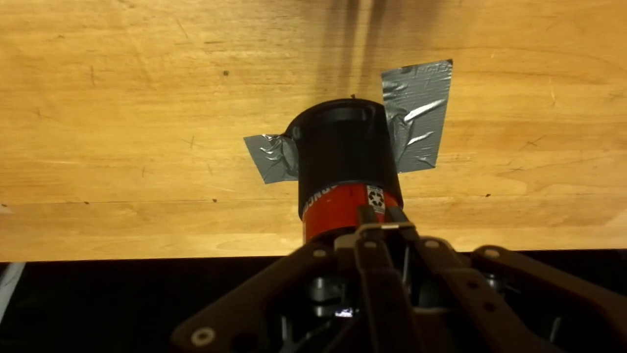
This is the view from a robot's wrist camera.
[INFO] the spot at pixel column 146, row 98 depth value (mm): 270
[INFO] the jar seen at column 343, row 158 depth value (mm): 262
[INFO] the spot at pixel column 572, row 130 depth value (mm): 312
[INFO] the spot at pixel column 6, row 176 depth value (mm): 345
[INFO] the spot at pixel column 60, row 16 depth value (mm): 216
